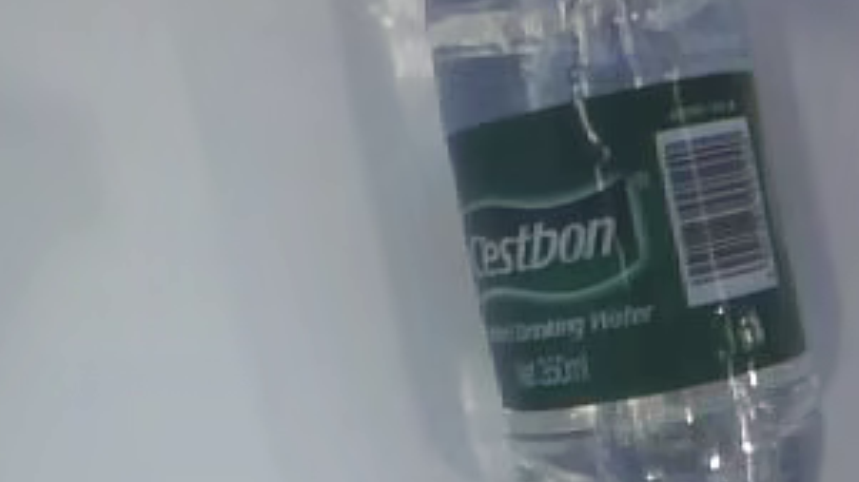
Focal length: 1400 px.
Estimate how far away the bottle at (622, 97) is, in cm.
26.6
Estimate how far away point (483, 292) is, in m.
0.276
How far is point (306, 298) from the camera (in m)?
0.310
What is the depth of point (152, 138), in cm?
30.7
